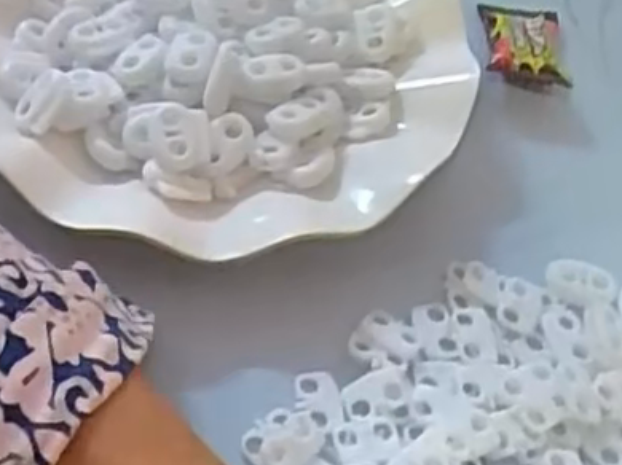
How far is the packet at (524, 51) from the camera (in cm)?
38.0
